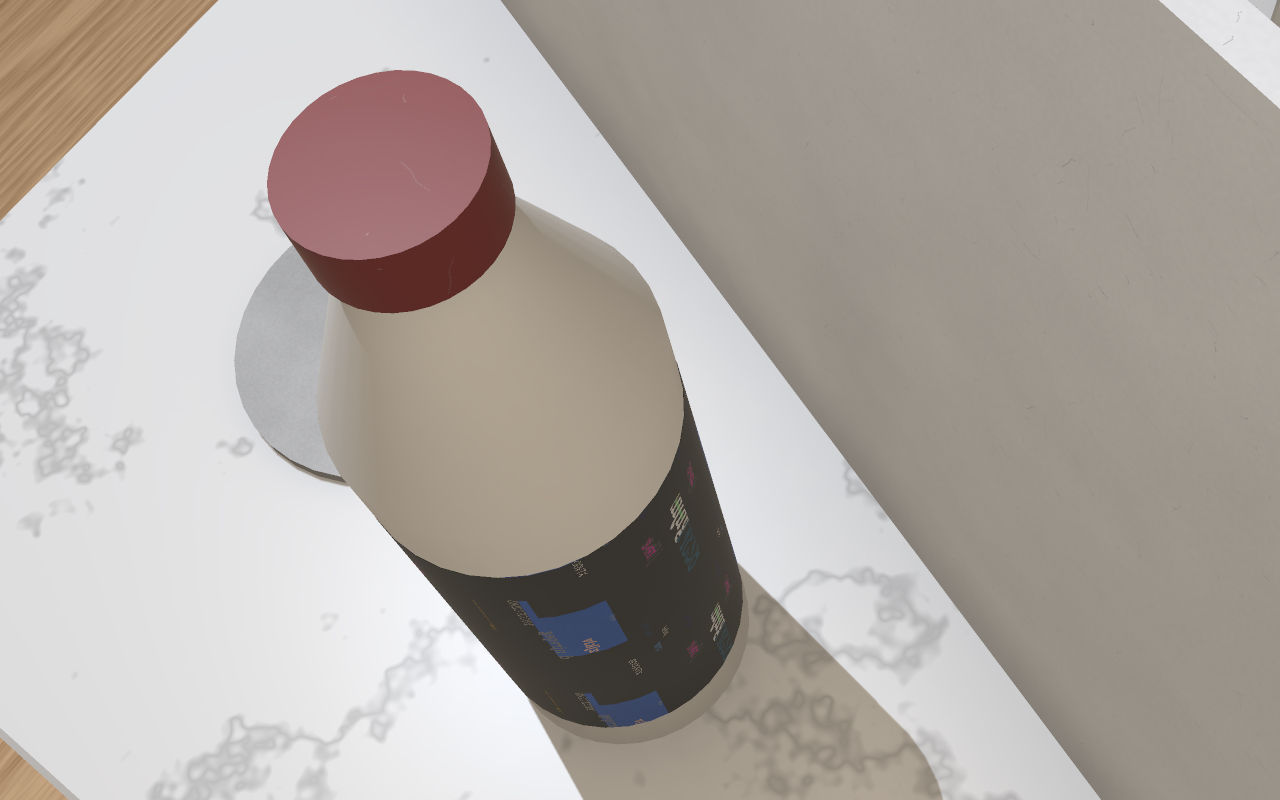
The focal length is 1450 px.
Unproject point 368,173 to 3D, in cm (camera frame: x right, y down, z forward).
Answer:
(-3.5, -2.9, 18.6)

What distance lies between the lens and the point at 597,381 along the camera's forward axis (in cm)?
21.6

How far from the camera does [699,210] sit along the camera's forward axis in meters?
0.35

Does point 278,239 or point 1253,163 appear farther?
point 278,239

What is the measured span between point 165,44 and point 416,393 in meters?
1.49

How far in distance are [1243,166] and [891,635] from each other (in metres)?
0.21

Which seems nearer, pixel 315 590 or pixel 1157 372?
pixel 1157 372

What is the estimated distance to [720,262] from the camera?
0.36 metres

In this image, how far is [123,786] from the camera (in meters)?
0.35

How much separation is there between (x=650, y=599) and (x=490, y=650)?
4.5 cm

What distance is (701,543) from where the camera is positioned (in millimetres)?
274

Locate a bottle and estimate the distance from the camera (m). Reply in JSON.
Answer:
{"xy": [511, 411], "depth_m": 0.209}

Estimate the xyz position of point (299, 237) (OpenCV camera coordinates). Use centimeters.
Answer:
(-4.3, -2.1, 18.3)

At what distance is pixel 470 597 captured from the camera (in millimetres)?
252

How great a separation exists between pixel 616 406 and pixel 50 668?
0.22 meters

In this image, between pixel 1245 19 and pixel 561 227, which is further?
pixel 561 227

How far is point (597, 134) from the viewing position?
0.42 meters

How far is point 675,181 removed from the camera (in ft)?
1.18
